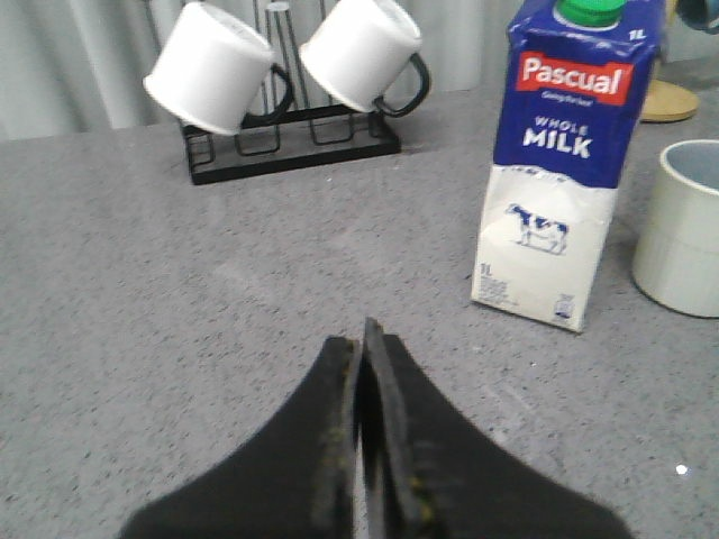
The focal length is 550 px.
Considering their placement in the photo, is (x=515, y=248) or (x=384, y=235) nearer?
(x=515, y=248)

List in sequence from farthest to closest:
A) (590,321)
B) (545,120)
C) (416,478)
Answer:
(590,321)
(545,120)
(416,478)

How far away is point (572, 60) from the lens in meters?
0.274

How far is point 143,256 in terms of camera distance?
1.514 ft

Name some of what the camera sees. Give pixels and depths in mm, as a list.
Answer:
- black rack (288, 140): 628 mm
- milk (555, 170): 309 mm
- cup (680, 230): 344 mm

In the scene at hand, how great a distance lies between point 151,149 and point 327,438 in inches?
24.36

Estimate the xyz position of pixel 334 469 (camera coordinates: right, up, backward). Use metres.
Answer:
(-0.003, -0.028, -0.068)

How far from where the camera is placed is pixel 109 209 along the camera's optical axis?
0.528 meters

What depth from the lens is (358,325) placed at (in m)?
0.384

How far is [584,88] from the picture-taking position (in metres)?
0.278

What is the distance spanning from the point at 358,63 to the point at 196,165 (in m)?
0.204

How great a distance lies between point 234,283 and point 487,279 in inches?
7.53

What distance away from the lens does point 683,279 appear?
1.173 ft

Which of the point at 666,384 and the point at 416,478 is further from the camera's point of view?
the point at 666,384

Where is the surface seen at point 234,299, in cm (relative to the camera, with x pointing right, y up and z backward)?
(-9.4, -4.1, -41.2)

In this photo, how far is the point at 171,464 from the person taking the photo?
302mm

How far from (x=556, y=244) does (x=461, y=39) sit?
0.489 m

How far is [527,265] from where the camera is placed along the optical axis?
351 millimetres
